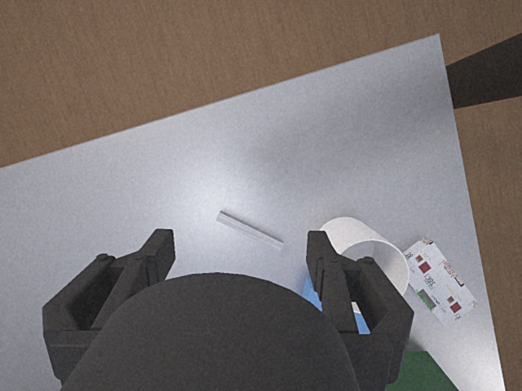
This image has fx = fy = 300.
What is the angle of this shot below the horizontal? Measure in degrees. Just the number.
81
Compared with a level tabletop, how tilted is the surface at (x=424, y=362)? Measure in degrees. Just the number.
90
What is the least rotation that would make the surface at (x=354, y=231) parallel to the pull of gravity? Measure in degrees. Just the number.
0
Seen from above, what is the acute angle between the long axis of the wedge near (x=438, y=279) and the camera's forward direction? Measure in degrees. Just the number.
42
